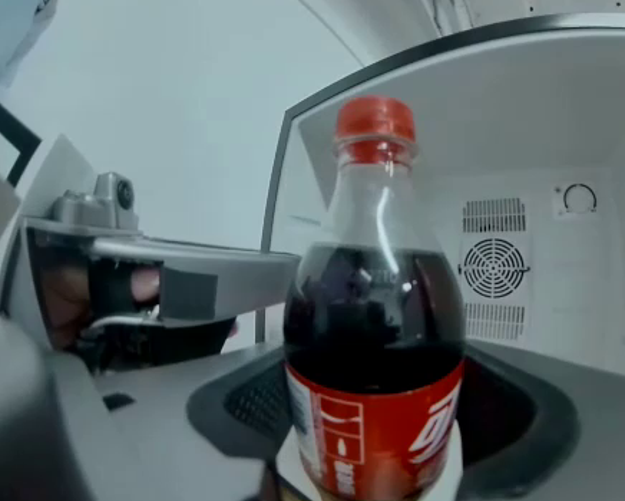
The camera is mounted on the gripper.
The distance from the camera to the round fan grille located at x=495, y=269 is 21.8 cm.
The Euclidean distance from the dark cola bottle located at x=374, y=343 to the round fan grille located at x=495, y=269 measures 27.3 cm.
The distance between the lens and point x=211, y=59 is 49.2 cm.
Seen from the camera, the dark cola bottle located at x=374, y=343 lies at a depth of 5.5 cm.
